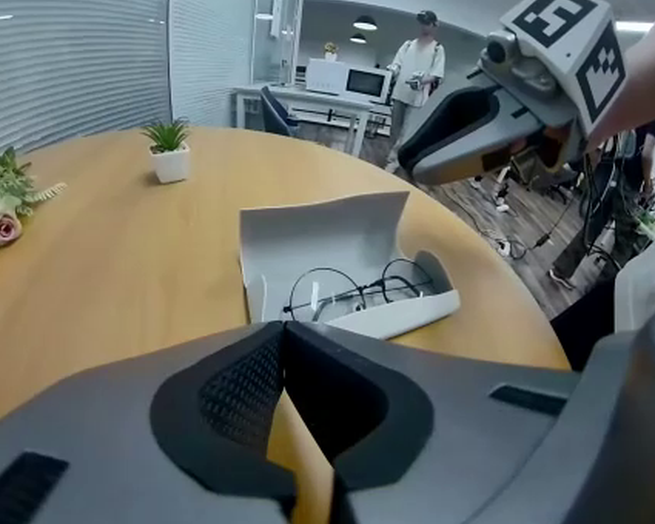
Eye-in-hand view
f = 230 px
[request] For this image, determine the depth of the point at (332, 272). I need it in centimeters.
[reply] 20.9
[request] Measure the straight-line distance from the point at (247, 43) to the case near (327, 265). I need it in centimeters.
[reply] 207.1
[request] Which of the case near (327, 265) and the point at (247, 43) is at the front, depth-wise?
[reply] case near (327, 265)
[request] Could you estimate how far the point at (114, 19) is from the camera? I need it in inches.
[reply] 11.4
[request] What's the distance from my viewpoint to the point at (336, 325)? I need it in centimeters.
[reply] 15.5
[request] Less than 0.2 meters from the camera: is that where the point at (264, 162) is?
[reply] No
